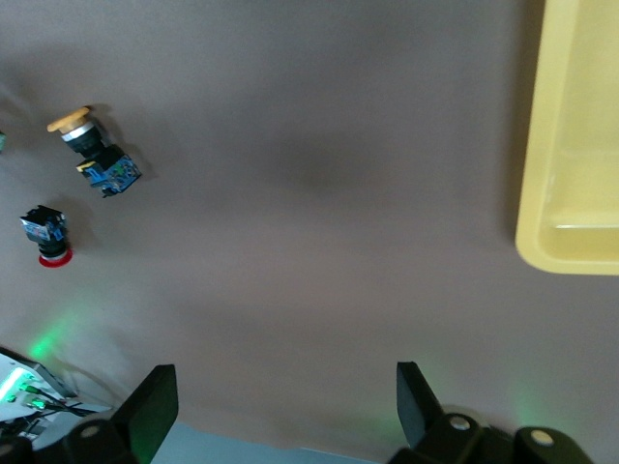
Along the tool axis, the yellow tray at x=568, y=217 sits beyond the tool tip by 13.0 centimeters.
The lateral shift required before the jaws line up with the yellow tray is 21.1 centimeters right.
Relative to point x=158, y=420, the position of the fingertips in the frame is higher.
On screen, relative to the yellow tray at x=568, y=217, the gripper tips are lower.
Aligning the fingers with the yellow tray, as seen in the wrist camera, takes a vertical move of 5.7 centimeters up.
